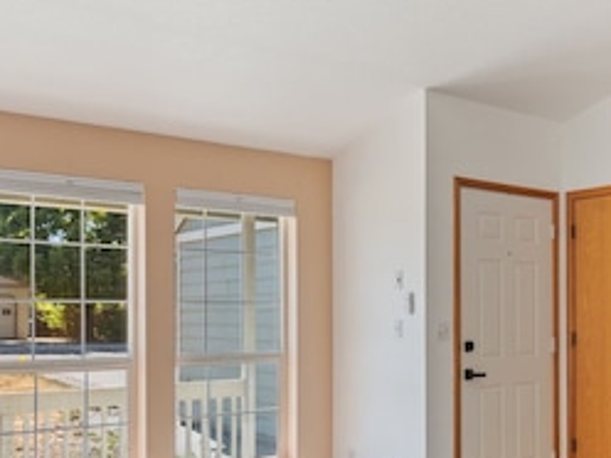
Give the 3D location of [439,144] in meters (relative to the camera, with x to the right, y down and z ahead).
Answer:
(0.84, -0.51, 4.75)

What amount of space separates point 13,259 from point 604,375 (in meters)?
3.82

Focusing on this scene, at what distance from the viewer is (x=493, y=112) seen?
5.08 m

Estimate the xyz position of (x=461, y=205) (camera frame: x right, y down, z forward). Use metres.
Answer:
(1.00, -0.13, 4.85)

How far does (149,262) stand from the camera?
4624 millimetres

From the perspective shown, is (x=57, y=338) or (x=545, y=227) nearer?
(x=57, y=338)

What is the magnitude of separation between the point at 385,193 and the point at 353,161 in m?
0.43

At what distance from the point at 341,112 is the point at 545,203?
5.34 ft

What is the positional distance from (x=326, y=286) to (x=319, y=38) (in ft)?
6.28

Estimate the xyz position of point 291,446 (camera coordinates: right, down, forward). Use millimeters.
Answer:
(-89, 1517, 5124)

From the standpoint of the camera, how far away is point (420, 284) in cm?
463

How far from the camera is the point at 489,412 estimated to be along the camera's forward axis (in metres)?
4.84

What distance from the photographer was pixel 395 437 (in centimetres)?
472

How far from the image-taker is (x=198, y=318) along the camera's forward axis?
4.92 metres

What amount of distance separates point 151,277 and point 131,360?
521mm

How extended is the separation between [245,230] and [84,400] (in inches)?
60.7

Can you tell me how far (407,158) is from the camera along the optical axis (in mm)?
4814

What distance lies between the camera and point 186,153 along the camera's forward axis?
486cm

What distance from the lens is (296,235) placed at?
17.3ft
